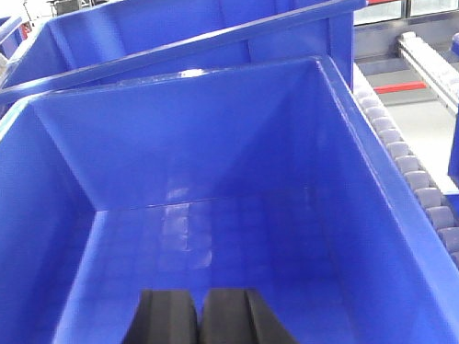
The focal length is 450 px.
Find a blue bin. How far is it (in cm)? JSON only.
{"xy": [165, 31], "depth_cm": 89.6}
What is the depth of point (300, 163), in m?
0.579
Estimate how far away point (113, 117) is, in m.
0.553
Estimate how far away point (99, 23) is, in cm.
89.9
